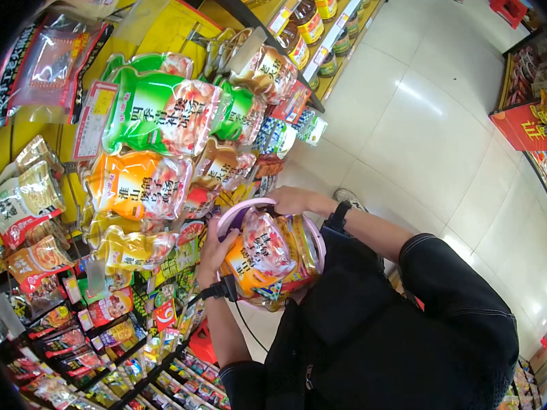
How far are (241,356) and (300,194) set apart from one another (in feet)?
1.276

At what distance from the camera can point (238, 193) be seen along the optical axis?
79.6 centimetres

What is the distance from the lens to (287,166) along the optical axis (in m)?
1.330

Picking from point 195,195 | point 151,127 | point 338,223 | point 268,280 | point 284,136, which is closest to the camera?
point 151,127

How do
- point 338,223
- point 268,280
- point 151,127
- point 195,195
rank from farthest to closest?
point 195,195 > point 268,280 > point 338,223 > point 151,127

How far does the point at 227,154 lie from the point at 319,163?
2.956 feet

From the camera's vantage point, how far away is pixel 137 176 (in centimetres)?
31.4

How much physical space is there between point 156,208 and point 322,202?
0.334m

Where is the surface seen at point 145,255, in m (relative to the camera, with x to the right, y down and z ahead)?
(-0.268, 0.102, 0.371)

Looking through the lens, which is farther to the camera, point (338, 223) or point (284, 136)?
point (284, 136)

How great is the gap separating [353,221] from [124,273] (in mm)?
716

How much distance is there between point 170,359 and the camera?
1445mm

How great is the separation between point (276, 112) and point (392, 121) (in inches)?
33.86

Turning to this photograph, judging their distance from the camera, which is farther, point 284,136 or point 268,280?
point 284,136

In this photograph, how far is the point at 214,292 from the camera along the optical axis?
1.426ft

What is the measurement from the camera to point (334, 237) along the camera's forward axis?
46.2 cm

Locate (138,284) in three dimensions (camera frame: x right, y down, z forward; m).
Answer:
(-0.650, 0.369, 0.804)

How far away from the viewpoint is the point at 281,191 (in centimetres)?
48.8

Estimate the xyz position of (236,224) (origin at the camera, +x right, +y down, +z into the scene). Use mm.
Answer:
(-103, 53, 585)

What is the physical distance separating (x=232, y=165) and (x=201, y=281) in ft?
0.953

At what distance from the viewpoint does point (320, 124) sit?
40.10 inches

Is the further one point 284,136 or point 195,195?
point 284,136

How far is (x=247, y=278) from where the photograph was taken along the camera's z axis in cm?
48.0
